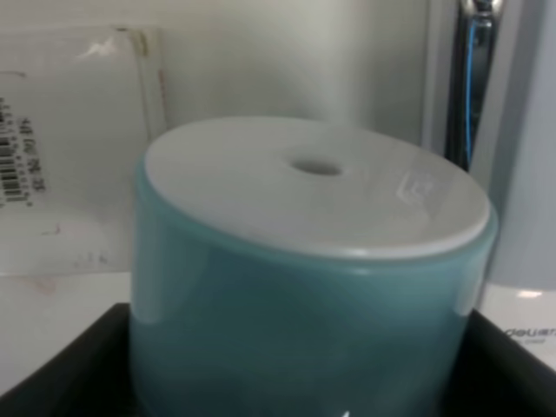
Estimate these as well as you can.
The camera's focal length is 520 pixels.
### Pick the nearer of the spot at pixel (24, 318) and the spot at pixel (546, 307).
the spot at pixel (546, 307)

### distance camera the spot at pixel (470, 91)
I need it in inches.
7.1 inches

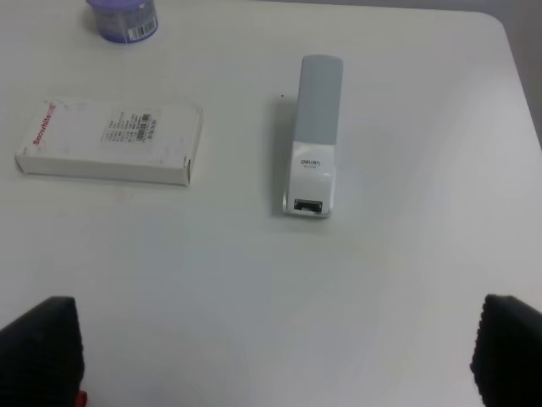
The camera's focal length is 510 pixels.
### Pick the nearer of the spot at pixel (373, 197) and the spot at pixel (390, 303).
the spot at pixel (390, 303)

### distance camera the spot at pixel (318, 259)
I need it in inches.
16.6 inches

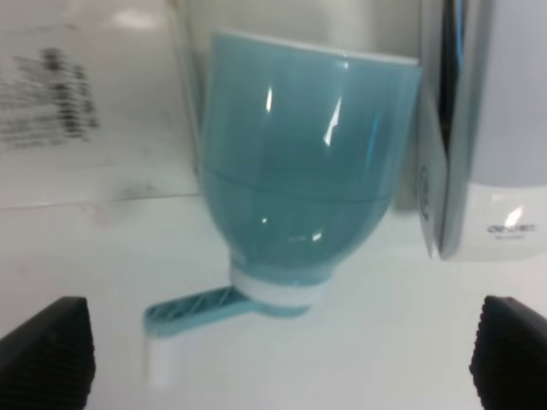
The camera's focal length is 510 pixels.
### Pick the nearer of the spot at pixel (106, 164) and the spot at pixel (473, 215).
the spot at pixel (473, 215)

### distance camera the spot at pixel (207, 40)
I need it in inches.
8.5 inches

